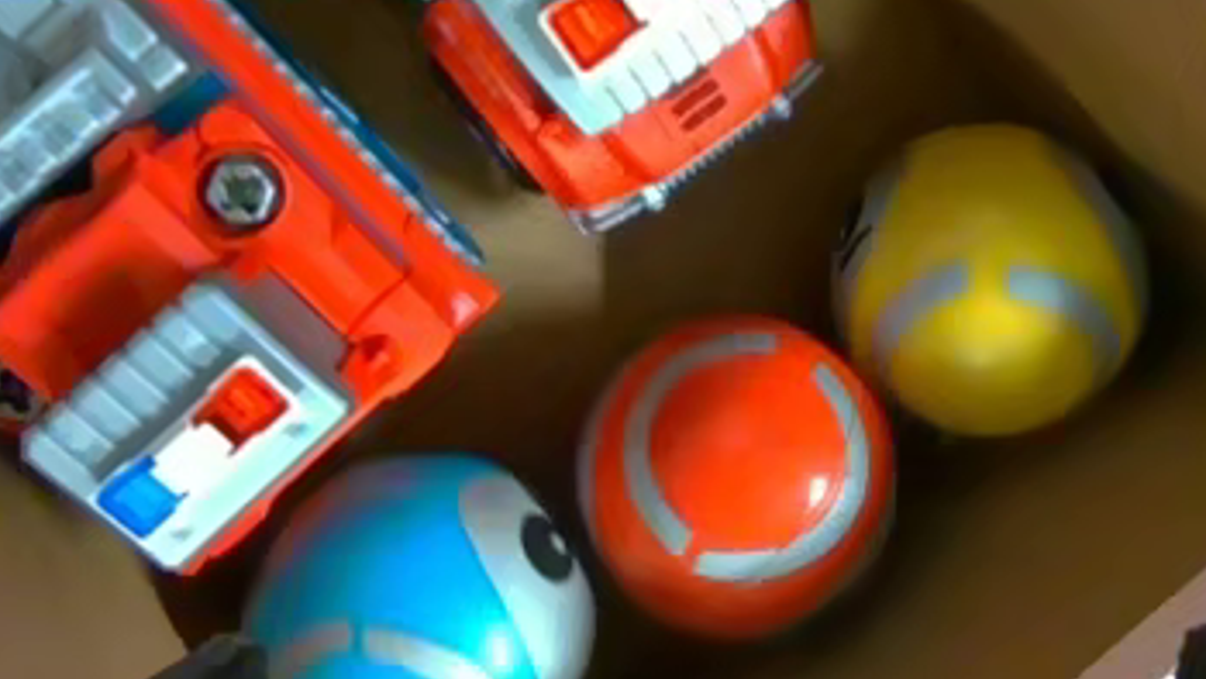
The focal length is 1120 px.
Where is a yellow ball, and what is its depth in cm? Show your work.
Pixel: (990, 260)
Edge pixels: (880, 174), (1094, 388)
Size in the image = sqrt((1094 - 880)^2 + (388 - 174)^2) = 303 px
Physical size ≈ 5.2 cm
Depth = focal length * physical size / size in the image = 1120 * 5.2 / 303 = 19.2 cm
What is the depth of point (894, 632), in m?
0.191
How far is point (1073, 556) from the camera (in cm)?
17.5
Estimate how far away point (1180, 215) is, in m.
0.191
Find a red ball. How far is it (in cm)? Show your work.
Pixel: (739, 449)
Edge pixels: (624, 367), (843, 587)
Size in the image = sqrt((843 - 624)^2 + (587 - 367)^2) = 310 px
Physical size ≈ 5.3 cm
Depth = focal length * physical size / size in the image = 1120 * 5.3 / 310 = 19.1 cm
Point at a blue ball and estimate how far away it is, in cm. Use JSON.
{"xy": [425, 608], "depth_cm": 17.3}
